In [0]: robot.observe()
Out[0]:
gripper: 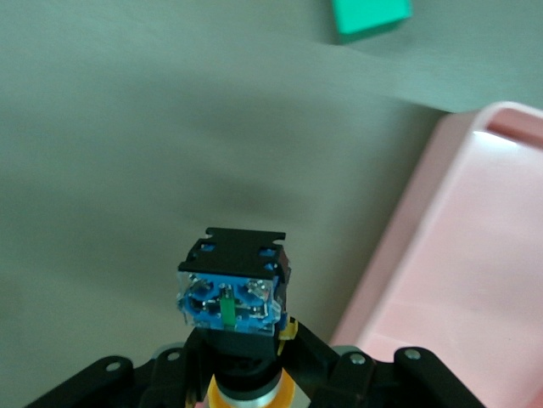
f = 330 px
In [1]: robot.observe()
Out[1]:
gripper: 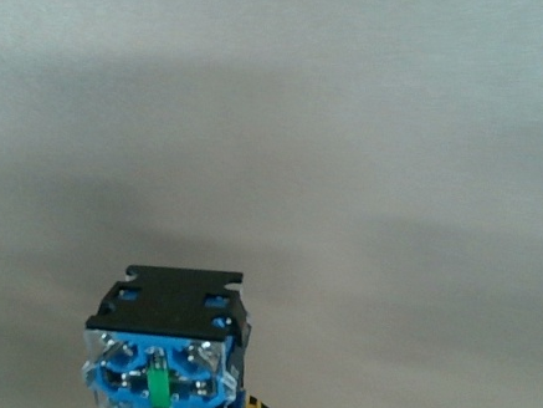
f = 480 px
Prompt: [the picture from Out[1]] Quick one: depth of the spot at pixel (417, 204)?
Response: ~24.9 cm.

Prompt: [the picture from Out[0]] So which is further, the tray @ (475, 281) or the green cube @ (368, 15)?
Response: The tray.

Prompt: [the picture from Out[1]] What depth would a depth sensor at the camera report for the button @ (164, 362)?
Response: ~9.9 cm.

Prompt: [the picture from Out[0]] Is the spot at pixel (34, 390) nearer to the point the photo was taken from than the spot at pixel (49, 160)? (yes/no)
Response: No.

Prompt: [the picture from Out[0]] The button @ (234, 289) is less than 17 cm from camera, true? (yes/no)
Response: Yes.

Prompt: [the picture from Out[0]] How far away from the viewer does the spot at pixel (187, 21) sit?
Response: ~30.3 cm.

